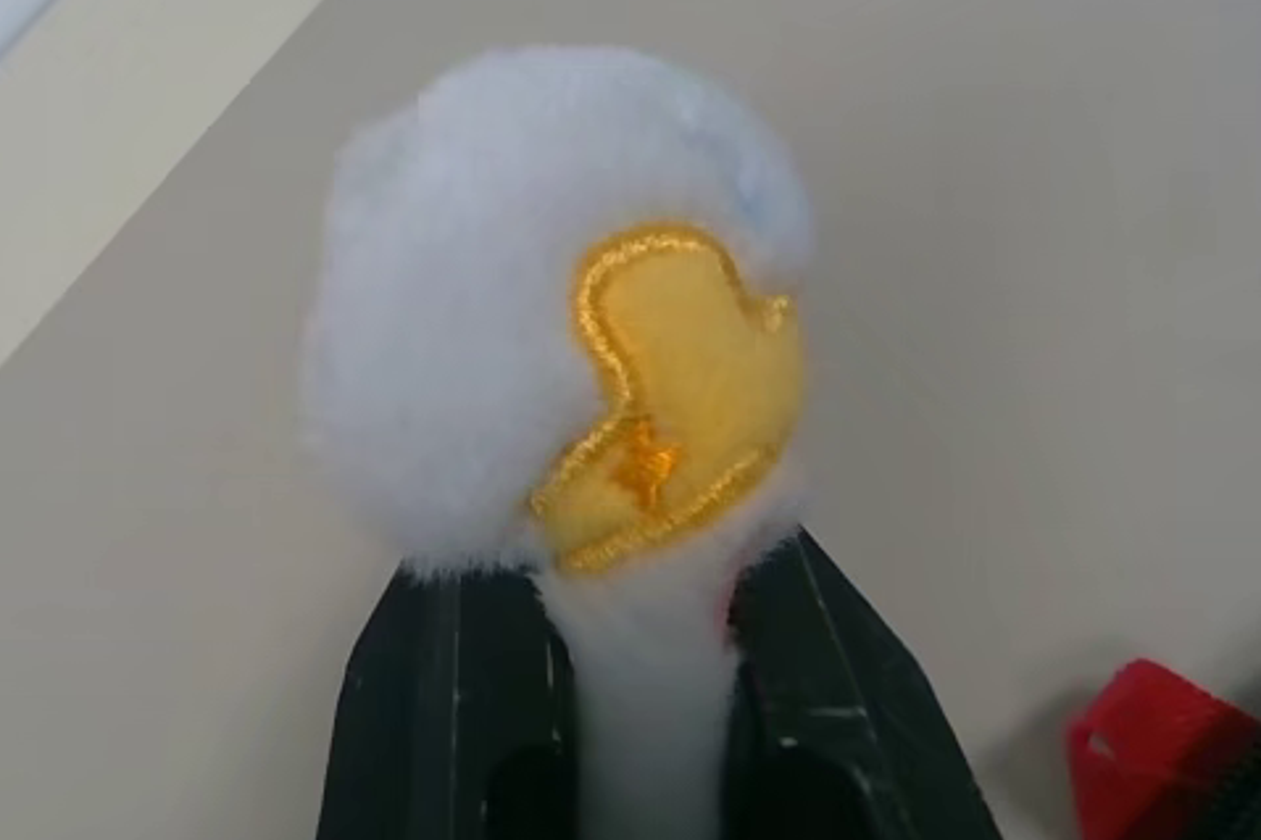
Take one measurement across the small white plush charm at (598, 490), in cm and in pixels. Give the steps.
Physical size ≈ 3.1 cm
Edge pixels: (337, 477), (797, 501)
Apparent size = √((797 - 337)² + (501 - 477)²) = 461 px
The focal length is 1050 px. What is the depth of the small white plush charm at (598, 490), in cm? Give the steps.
Distance = focal length × physical size / apparent size = 1050 × 3.1 / 461 = 7.1 cm
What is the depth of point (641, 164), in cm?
7.1
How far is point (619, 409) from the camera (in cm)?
6.7
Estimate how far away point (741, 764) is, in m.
0.06
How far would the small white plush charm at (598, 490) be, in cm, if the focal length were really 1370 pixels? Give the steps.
Distance = focal length × physical size / apparent size = 1370 × 3.1 / 461 = 9.2 cm
